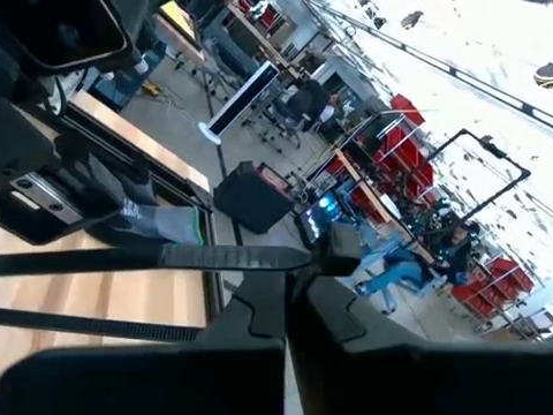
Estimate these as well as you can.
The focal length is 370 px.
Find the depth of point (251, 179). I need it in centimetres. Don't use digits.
Two hundred ninety-five centimetres
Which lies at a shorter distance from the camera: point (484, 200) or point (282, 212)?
Point (282, 212)
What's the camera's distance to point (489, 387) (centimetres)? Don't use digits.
Four centimetres
